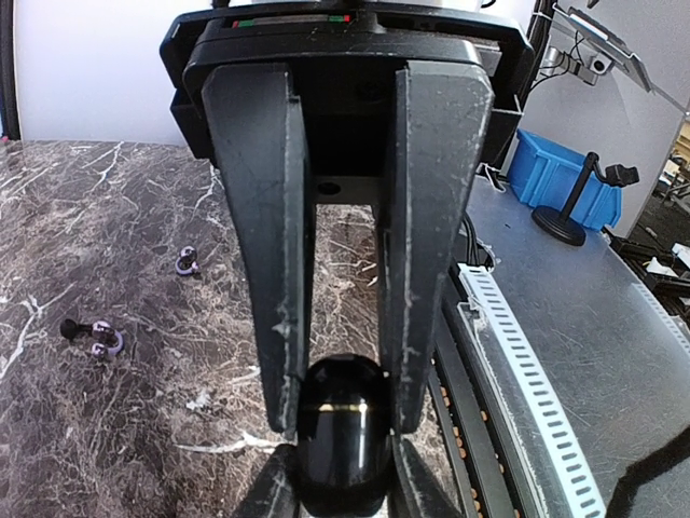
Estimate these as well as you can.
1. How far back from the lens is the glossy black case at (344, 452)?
Maybe 70 mm.
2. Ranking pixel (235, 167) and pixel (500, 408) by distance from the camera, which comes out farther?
That's pixel (500, 408).
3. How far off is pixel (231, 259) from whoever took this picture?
About 351 mm from the camera.
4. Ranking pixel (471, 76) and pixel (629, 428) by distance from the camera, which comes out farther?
The more distant is pixel (629, 428).
